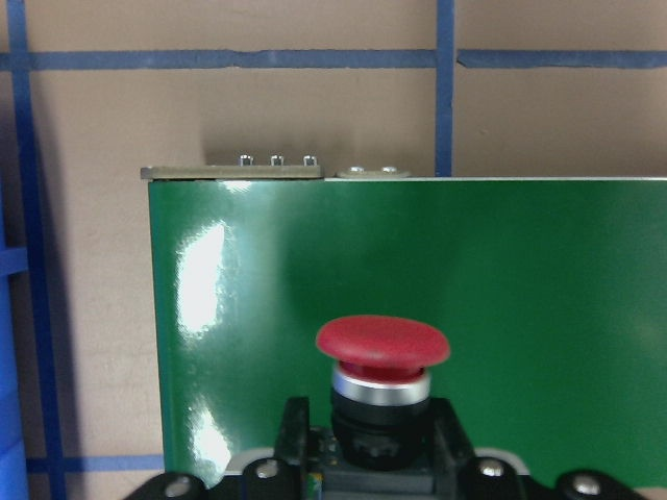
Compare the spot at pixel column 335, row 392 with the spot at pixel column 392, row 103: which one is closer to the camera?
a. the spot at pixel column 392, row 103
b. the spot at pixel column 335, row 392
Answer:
b.
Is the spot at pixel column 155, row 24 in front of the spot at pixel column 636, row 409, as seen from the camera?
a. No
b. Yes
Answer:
a.
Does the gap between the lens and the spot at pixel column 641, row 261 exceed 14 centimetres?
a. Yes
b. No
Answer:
a.
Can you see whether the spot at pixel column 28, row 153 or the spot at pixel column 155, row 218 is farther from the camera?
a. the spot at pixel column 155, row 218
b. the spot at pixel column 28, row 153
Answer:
b.
